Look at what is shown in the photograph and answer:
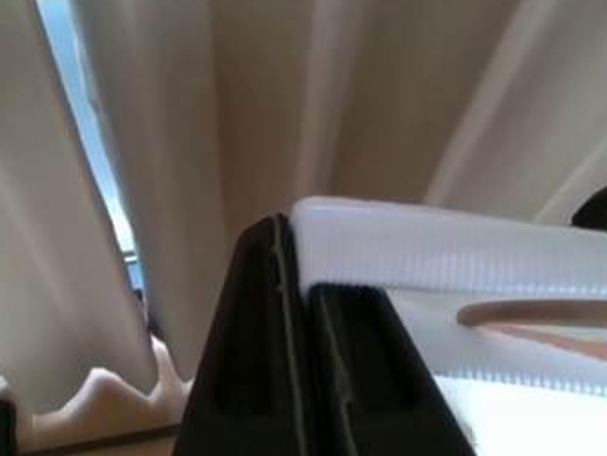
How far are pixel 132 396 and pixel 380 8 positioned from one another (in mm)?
930

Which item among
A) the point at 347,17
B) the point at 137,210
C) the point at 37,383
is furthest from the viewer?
the point at 37,383

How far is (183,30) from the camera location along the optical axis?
542 millimetres

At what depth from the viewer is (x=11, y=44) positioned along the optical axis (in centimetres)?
51.9

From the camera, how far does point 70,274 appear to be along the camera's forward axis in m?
0.83

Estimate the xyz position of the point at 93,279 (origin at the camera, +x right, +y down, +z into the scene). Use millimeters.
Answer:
(-311, 78, 846)

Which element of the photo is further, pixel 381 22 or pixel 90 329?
pixel 90 329

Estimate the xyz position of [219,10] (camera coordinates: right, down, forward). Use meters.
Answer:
(-0.076, -0.193, 0.530)

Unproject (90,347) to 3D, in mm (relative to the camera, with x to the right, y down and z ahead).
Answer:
(-381, 214, 1009)

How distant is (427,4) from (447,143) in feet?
0.67

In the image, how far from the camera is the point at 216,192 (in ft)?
2.42

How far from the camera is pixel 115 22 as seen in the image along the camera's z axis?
52.2 centimetres

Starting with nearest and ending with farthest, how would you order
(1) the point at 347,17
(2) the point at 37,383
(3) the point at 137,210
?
(1) the point at 347,17 < (3) the point at 137,210 < (2) the point at 37,383

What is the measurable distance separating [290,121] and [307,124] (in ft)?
0.07

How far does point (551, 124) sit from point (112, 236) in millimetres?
568

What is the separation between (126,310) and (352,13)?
1.987 feet

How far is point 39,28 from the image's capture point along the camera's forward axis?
1.680 feet

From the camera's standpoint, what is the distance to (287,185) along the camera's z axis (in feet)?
2.44

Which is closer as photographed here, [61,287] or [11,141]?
[11,141]

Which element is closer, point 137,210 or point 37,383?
point 137,210

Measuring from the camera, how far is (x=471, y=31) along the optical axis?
591 millimetres

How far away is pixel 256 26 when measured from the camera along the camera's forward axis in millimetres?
550

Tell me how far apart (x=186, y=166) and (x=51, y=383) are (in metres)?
0.60
